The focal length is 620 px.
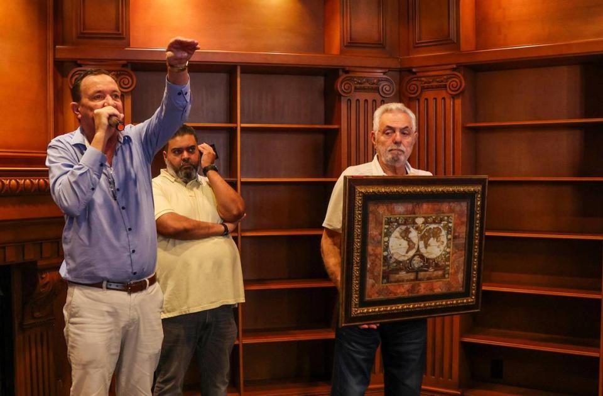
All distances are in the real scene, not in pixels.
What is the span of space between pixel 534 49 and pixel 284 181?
169 centimetres

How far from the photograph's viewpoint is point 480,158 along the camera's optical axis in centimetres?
411

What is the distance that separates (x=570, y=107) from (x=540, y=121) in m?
0.23

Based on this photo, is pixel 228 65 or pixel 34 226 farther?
pixel 228 65

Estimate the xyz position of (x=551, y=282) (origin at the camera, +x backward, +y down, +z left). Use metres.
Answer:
(-3.93, 0.53, -1.58)

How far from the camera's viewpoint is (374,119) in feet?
8.55

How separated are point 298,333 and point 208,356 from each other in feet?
3.47

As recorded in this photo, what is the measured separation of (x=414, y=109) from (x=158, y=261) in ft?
6.30

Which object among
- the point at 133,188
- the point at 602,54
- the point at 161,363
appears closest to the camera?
the point at 133,188

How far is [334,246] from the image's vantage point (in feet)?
8.20

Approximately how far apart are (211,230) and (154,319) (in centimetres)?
96

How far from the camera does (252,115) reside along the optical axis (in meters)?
4.15

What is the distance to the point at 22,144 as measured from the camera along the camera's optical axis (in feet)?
10.7

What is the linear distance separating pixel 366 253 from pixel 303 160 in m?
2.05

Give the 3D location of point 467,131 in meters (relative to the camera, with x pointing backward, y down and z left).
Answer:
(-3.95, -0.42, -1.05)

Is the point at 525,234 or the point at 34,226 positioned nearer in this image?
the point at 34,226

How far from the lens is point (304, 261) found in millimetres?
4211

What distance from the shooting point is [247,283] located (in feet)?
13.1

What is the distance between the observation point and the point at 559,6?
3.87 metres

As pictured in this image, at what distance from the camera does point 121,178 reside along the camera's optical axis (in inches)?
79.9

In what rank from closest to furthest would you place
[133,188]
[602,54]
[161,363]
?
1. [133,188]
2. [161,363]
3. [602,54]

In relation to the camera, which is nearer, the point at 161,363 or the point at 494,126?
the point at 161,363

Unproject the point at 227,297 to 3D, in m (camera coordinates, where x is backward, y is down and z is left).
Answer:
(-2.99, 0.48, 0.35)
